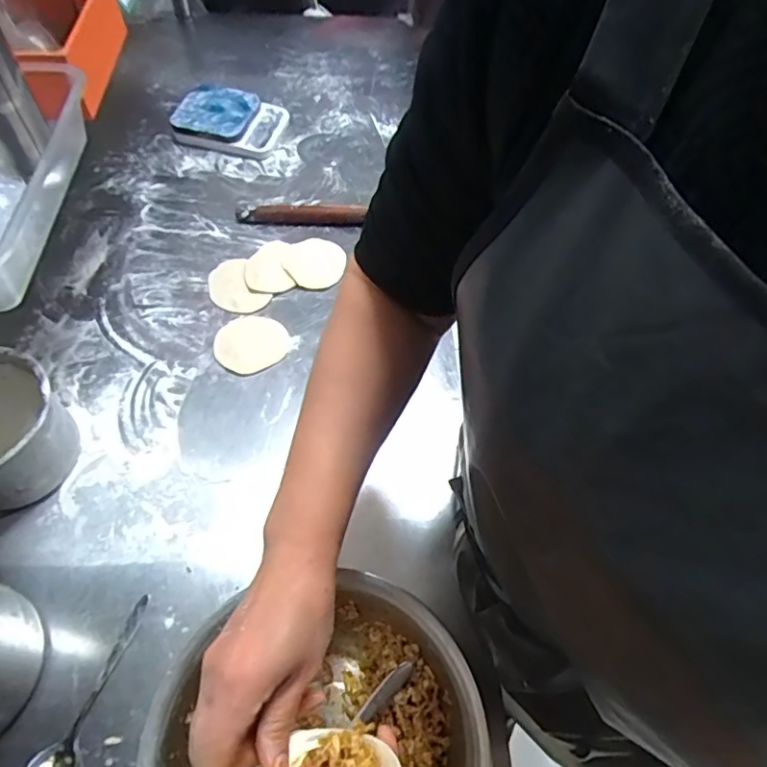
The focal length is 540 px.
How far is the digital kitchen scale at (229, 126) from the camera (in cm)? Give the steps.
Opposite edges: (173, 110), (282, 133)
True size: about 20.1 cm
Size in the image = sqrt((282 - 173)^2 + (133 - 110)^2) = 111 px
Distance from the camera = focal length * true size / size in the image = 540 * 20.1 / 111 = 97.8 cm
